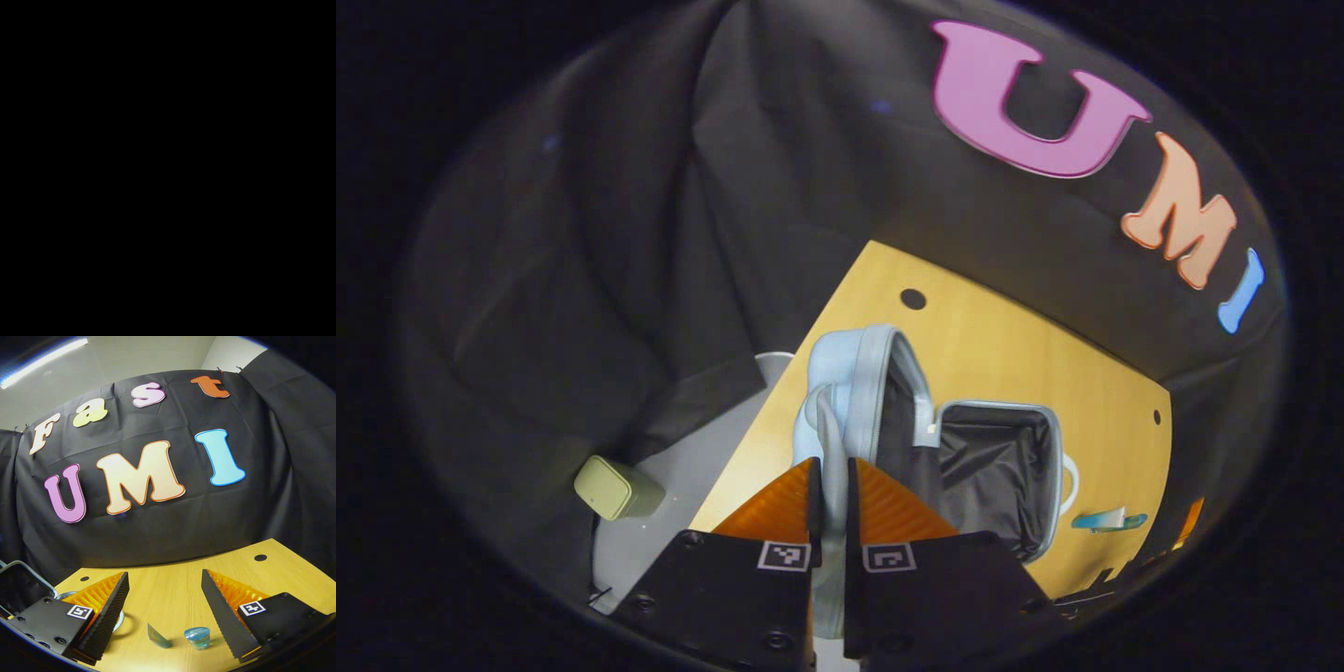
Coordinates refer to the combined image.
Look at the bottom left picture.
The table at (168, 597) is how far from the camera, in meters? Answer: about 0.433 m
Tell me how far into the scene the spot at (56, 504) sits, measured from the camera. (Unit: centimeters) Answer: about 65.2 cm
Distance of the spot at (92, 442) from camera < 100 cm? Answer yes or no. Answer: yes
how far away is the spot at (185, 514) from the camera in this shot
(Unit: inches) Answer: about 25.5 in
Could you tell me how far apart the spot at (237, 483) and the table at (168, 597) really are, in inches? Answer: about 23.9 in
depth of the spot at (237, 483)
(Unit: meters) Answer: about 0.621 m
